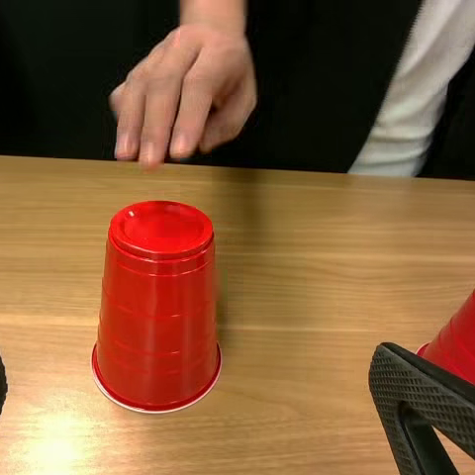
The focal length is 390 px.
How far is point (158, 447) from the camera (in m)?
0.229
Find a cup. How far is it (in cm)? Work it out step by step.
Location: (156, 360)
Edges: (156, 201), (156, 412)
Size in pixels = 412 − 201 = 211 px
True size ≈ 13.4 cm
Distance = focal length × true size / size in pixels = 390 × 13.4 / 211 = 24.8 cm
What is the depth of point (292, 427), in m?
0.245
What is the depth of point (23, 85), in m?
0.639
